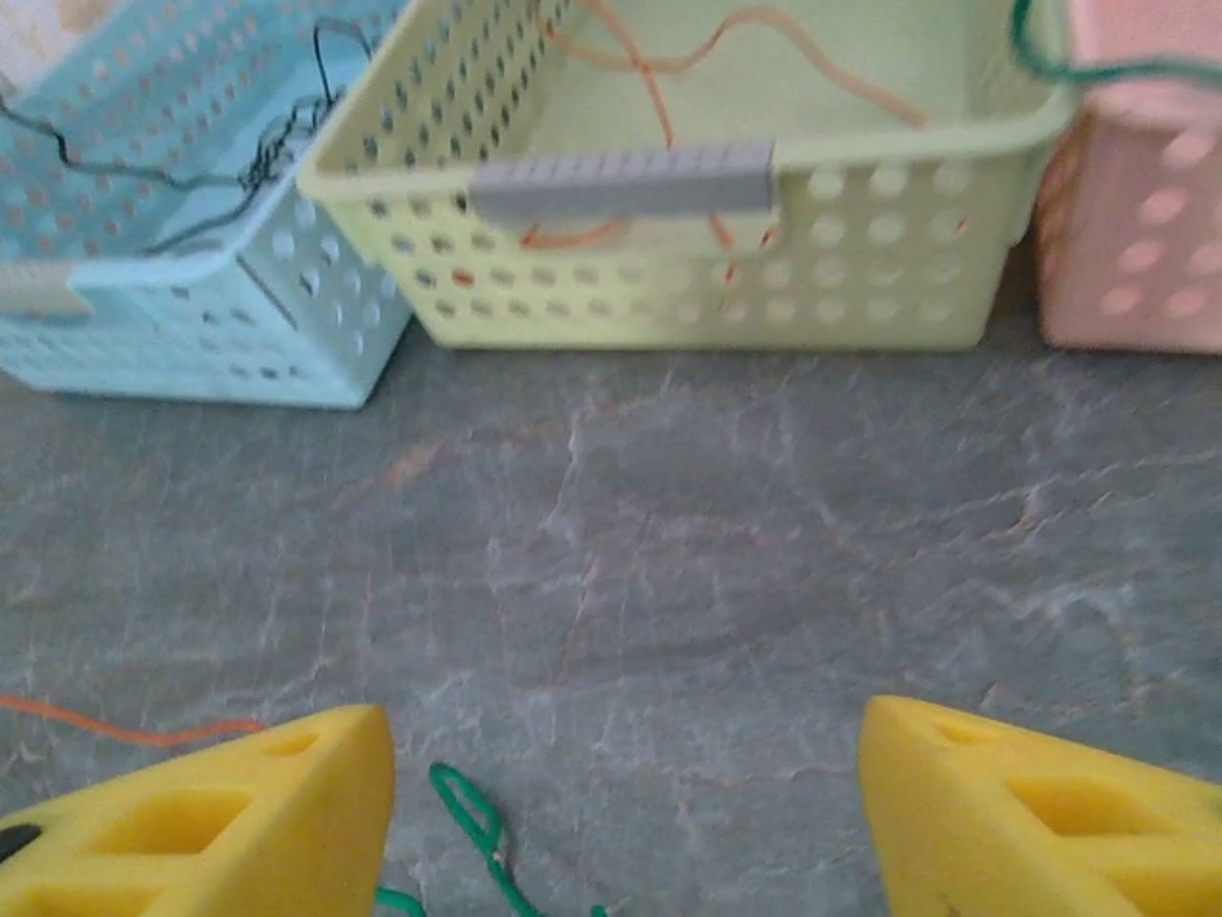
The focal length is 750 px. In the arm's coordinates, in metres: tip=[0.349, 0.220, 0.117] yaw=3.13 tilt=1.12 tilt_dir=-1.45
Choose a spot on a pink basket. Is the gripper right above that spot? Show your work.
Pink basket: pixel (1131, 199)
Going straight down, the gripper lands at: (737, 859)
Offset right in the image: about 0.112 m
Offset up in the image: about 0.120 m
Image right, in the arm's axes = (cos(yaw), sin(yaw)) = (cos(3.13), sin(3.13)) = (-1.000, 0.012)
Image up, in the arm's axes = (-sin(yaw), cos(yaw)) = (-0.012, -1.000)
Move = offset right * image right + offset up * image up = 0.112 * (-1.000, 0.012) + 0.120 * (-0.012, -1.000) = (-0.113, -0.119) m
New position = tip + move = (0.349, 0.220) + (-0.113, -0.119) = (0.236, 0.101) m
Length of the move = sqrt((-0.113)^2 + (-0.119)^2) = 0.164 m
Lined up (within 0.02 m)? 0.164 >= 0.02, so no
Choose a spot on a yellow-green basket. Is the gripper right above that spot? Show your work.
Yellow-green basket: pixel (875, 224)
Going straight down, the gripper lands at: (737, 859)
Offset right in the image: about 0.057 m
Offset up in the image: about 0.132 m
Image right, in the arm's axes = (cos(yaw), sin(yaw)) = (cos(3.13), sin(3.13)) = (-1.000, 0.012)
Image up, in the arm's axes = (-sin(yaw), cos(yaw)) = (-0.012, -1.000)
Move = offset right * image right + offset up * image up = 0.057 * (-1.000, 0.012) + 0.132 * (-0.012, -1.000) = (-0.059, -0.131) m
New position = tip + move = (0.349, 0.220) + (-0.059, -0.131) = (0.290, 0.089) m
Length of the move = sqrt((-0.059)^2 + (-0.131)^2) = 0.144 m
Lined up (within 0.02 m)? 0.144 >= 0.02, so no
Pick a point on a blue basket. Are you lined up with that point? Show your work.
Blue basket: pixel (260, 310)
Going straight down, the gripper lands at: (737, 859)
Offset right in the image: about -0.126 m
Offset up in the image: about 0.149 m
Image right, in the arm's axes = (cos(yaw), sin(yaw)) = (cos(3.13), sin(3.13)) = (-1.000, 0.012)
Image up, in the arm's axes = (-sin(yaw), cos(yaw)) = (-0.012, -1.000)
Move = offset right * image right + offset up * image up = -0.126 * (-1.000, 0.012) + 0.149 * (-0.012, -1.000) = (0.124, -0.151) m
New position = tip + move = (0.349, 0.220) + (0.124, -0.151) = (0.473, 0.069) m
Length of the move = sqrt(0.124^2 + (-0.151)^2) = 0.195 m
Lined up (within 0.02 m)? 0.195 >= 0.02, so no
